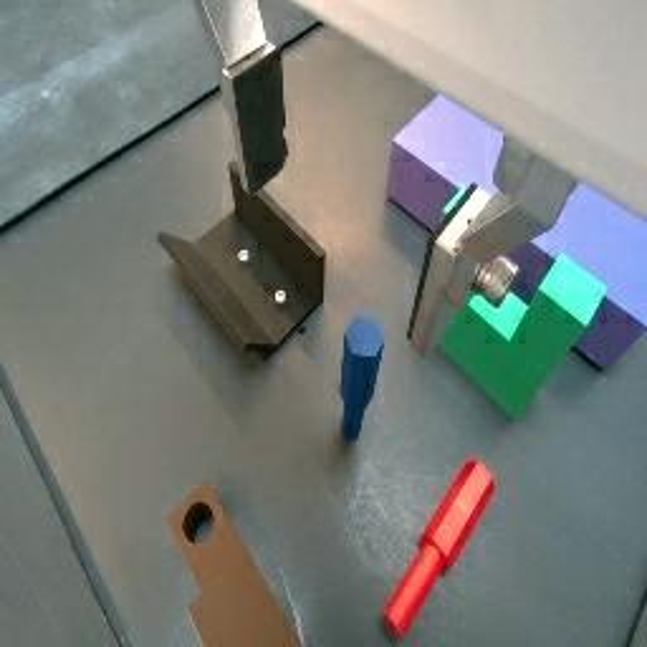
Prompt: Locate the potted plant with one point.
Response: no potted plant in this image

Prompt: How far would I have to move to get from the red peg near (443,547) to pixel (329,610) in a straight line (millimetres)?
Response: 78

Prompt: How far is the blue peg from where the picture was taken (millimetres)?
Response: 228

